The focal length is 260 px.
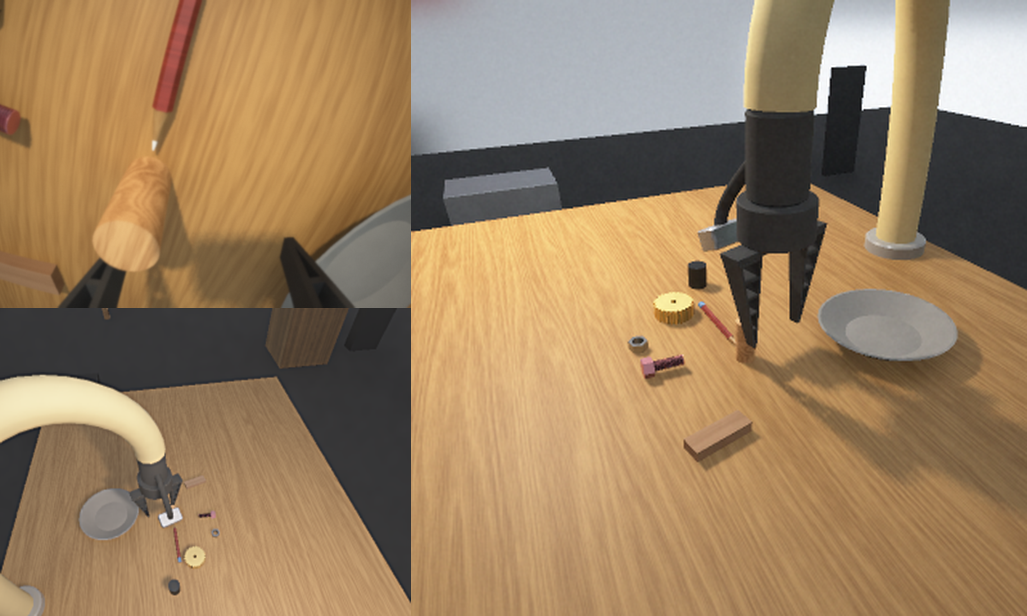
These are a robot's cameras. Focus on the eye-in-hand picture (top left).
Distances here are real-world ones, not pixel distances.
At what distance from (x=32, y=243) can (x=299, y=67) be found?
0.178 metres

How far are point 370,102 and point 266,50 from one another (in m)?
0.058

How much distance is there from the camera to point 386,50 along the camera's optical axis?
0.097 meters

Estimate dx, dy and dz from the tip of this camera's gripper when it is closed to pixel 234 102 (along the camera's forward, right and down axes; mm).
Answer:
(9, 12, -60)

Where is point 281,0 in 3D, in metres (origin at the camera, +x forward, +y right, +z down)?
(0.090, 0.031, -0.062)

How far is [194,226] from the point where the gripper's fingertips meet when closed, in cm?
3.2

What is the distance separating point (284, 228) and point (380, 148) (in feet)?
0.223

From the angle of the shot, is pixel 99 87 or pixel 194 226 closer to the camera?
pixel 99 87

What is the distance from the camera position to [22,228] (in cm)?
12.9

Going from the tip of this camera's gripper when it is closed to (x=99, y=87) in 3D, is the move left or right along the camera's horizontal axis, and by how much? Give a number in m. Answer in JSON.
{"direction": "left", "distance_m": 0.045}

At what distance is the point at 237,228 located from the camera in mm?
131

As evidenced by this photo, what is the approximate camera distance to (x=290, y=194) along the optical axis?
0.124m

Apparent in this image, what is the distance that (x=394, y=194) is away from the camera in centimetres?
12.9

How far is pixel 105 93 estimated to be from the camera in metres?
0.102

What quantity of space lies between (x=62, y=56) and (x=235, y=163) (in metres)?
0.090

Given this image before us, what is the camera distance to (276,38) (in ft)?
0.316

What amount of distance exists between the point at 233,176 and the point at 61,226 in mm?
99

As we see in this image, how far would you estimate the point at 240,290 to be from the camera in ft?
0.495

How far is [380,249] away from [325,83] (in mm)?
122

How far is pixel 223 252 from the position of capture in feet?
0.449

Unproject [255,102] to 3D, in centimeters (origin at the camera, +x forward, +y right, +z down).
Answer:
(10.6, 2.1, -2.1)

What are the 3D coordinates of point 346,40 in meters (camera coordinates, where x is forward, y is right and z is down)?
(0.096, 0.062, -0.050)
